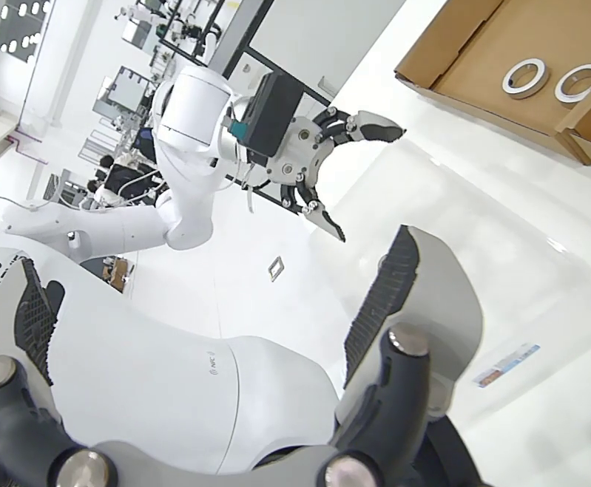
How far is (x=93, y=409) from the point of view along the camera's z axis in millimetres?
330

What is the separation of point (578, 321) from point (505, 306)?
0.066 m

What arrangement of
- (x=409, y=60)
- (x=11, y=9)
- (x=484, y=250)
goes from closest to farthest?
(x=484, y=250)
(x=409, y=60)
(x=11, y=9)

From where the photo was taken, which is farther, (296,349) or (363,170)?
(296,349)

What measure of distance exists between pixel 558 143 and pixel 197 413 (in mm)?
487

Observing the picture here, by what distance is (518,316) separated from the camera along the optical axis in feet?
1.317

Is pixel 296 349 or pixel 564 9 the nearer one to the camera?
pixel 564 9

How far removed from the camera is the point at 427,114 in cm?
61.9

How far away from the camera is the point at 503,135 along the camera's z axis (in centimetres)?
49.9

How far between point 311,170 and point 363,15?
85.9 cm

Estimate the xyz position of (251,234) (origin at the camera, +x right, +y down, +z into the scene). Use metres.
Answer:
(-0.321, -0.048, 2.359)

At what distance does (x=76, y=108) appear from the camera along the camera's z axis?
466.3 centimetres

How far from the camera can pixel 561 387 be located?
0.349m

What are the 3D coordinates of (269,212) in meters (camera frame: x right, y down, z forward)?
(-0.194, -0.186, 2.258)

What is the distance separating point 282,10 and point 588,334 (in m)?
0.908

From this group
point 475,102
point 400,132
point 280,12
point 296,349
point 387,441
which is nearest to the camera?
point 387,441

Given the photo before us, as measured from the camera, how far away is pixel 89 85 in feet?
14.843

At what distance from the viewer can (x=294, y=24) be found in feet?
3.025

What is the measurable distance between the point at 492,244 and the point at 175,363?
41.0 cm

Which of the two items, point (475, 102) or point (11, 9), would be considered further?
point (11, 9)

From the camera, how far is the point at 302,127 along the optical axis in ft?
1.242

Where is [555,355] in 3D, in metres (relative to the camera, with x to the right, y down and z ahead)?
(0.236, 0.104, 0.364)

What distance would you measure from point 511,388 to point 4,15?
617.2 cm
